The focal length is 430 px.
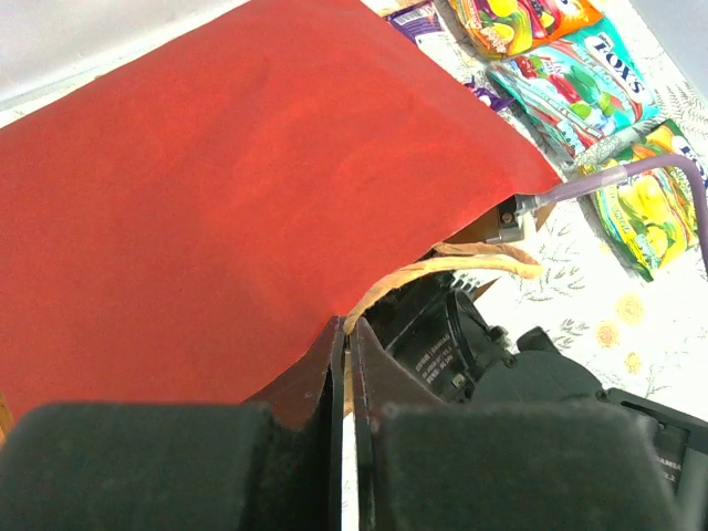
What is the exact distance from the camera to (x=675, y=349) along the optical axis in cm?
44.2

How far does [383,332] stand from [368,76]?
0.457 ft

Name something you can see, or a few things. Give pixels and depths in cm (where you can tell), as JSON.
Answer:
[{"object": "paper bag", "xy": [221, 188], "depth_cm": 19.1}, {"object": "beige handle", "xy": [465, 263]}]

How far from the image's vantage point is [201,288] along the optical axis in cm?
17.7

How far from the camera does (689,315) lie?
45.3 cm

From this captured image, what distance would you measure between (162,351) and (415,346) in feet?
0.46

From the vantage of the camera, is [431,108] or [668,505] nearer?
[668,505]

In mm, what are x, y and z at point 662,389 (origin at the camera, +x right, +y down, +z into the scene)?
(309, 120, 431)

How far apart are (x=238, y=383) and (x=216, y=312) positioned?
3.0 cm

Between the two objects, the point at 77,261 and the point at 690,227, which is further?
the point at 690,227

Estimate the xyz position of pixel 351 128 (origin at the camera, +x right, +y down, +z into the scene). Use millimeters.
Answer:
(-3, -68, 203)

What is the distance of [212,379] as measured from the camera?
0.543ft

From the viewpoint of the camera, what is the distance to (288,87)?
214mm

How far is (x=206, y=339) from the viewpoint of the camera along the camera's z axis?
0.17 meters

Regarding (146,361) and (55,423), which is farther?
(146,361)

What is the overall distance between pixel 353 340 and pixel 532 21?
1.634ft

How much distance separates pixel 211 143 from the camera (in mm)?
199

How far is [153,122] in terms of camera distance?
204mm
